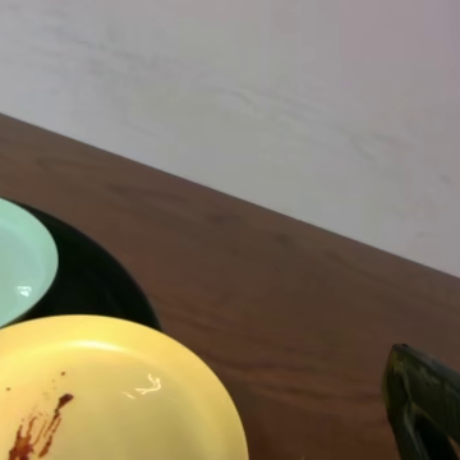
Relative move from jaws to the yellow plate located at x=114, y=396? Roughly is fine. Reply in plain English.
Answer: Shift 36 mm left, 123 mm down and 110 mm forward.
